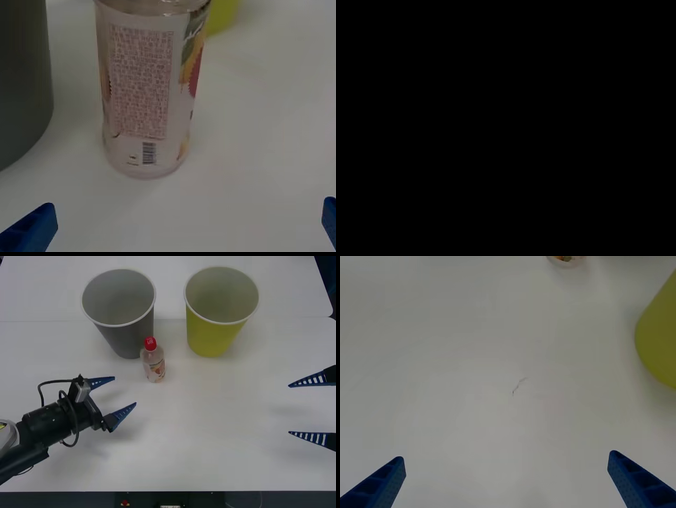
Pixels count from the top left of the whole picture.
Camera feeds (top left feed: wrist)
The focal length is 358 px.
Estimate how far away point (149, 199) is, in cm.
25.9
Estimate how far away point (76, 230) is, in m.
0.236
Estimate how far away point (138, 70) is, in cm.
20.5
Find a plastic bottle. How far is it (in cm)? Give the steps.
Location: (152, 14)
Edges: (94, 4), (211, 4)
Span in pixels = 211 - 94 = 117 px
True span ≈ 6.1 cm
Distance from the camera = focal length · true span / span in pixels = 358 · 6.1 / 117 = 18.7 cm
